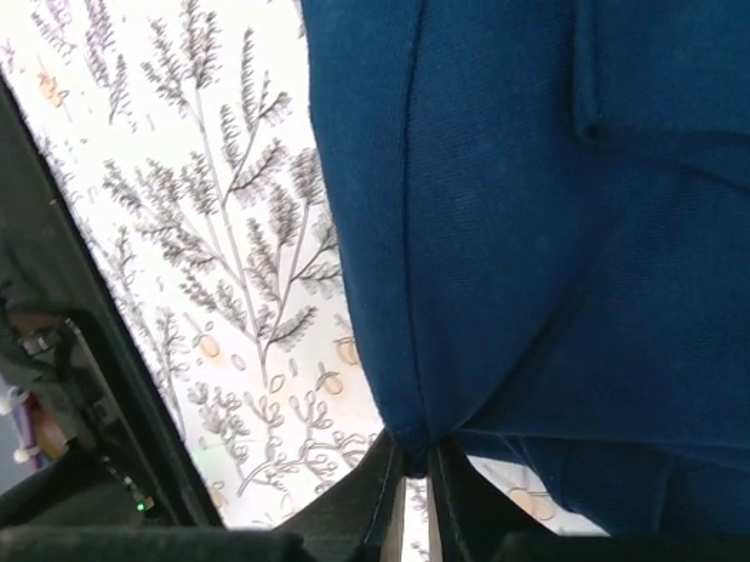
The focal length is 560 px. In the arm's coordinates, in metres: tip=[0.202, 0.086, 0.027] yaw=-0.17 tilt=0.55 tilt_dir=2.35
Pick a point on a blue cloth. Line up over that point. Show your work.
Blue cloth: pixel (605, 203)
Spot straight below the gripper: (440, 387)
Gap right in the picture ~ 0.038 m
Gap up in the picture ~ 0.063 m
Picture right, in the arm's axes = (cos(yaw), sin(yaw)) = (cos(-0.17), sin(-0.17)) = (0.986, -0.169)
Picture up, in the arm's axes = (-sin(yaw), cos(yaw)) = (0.169, 0.986)
Move = gap right * picture right + gap up * picture up = 0.038 * (0.986, -0.169) + 0.063 * (0.169, 0.986) = (0.048, 0.056) m
Goal = tip + move = (0.202, 0.086) + (0.048, 0.056) = (0.250, 0.142) m
Distance to move = sqrt(0.048**2 + 0.056**2) = 0.074 m
Lined up to begin with (within 0.02 m)? 0.074 >= 0.02, so no
